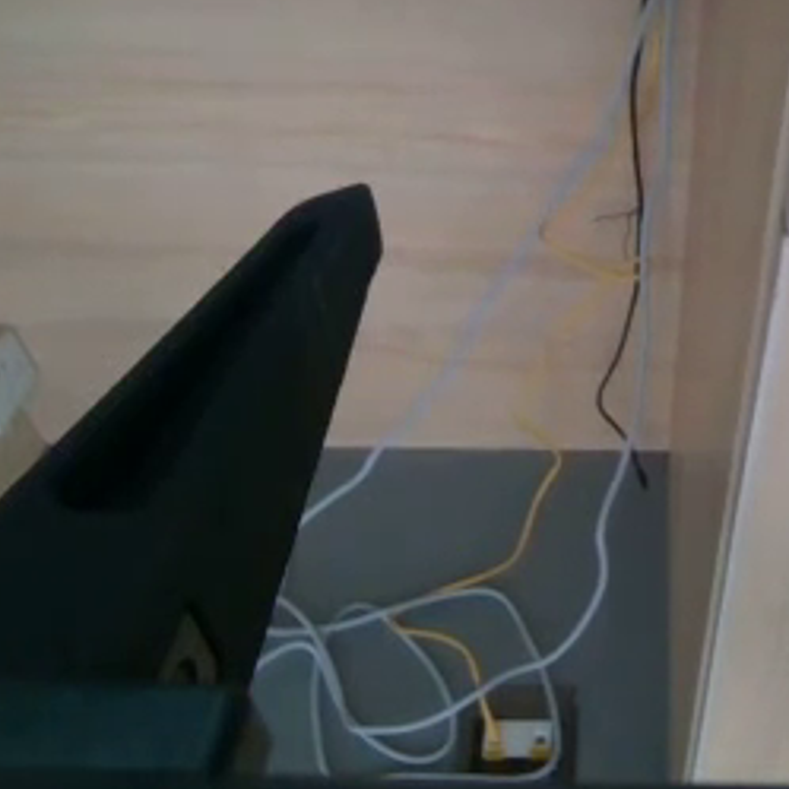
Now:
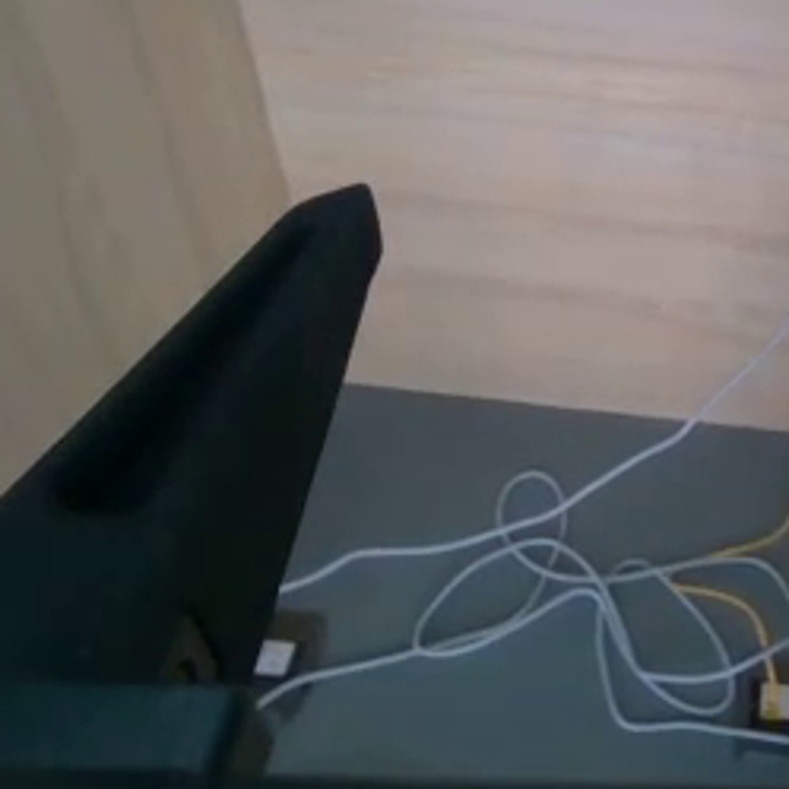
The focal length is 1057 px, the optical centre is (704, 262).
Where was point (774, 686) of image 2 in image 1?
[495, 724]
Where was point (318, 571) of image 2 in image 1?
hidden
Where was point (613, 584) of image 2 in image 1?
[331, 633]
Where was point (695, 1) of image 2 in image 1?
[306, 16]
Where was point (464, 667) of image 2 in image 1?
hidden
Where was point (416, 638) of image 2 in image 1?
hidden
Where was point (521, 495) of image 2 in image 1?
hidden
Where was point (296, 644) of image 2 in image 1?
out of view
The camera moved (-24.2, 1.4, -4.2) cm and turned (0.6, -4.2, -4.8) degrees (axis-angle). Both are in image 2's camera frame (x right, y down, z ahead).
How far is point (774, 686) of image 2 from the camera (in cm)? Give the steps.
Same point in image 1: (495, 724)
Lens distortion: small
Without the rotation = (495, 724) rotated by (-0.6, 4.2, 4.8) degrees = (536, 715)
Parallax in x = 536 − 774 = -238 px
Pixels from centre = 536 − 704 = -168 px
Depth = (focal length × move right − pixels from centre × move ahead) ÷ parallax = (1057 × (-24.2) − (-168) × (-4.2)) ÷ (-238) = (-25579.4 − 705.6) ÷ (-238) = -26285 ÷ (-238) = 110.4 cm
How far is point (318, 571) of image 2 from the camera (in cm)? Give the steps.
Same point in image 1: hidden, so can't triangulate
Depth by eye ≈ 118.3 cm
